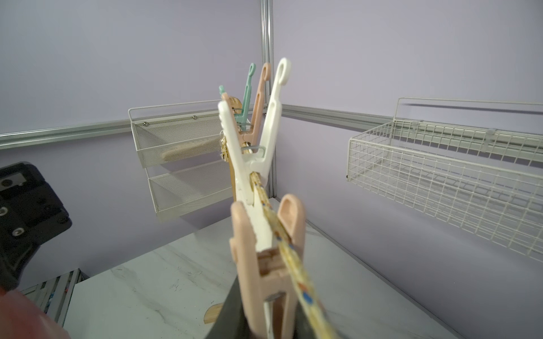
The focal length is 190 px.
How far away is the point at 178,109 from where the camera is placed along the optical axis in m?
0.618

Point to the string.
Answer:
(282, 235)

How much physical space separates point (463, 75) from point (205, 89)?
643 mm

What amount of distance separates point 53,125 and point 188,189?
36.9cm

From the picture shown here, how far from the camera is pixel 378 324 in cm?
42.7

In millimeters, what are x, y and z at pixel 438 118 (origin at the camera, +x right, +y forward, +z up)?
(323, 360, 83)

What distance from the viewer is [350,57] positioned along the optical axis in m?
0.477

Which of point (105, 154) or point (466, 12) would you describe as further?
point (105, 154)

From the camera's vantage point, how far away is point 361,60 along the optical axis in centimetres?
45.7

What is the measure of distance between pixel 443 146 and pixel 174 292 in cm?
69.7

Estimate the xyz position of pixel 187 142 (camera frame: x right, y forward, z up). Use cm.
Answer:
(-21.6, 50.7, 5.7)

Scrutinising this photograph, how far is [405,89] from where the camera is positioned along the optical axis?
394 mm

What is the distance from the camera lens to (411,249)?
1.514ft

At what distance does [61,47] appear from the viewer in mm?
449

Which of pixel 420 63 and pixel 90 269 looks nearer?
pixel 420 63

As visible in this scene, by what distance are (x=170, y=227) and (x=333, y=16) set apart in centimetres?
81.7

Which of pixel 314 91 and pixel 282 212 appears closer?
pixel 282 212

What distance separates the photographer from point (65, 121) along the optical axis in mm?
486

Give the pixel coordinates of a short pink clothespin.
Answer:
(264, 258)
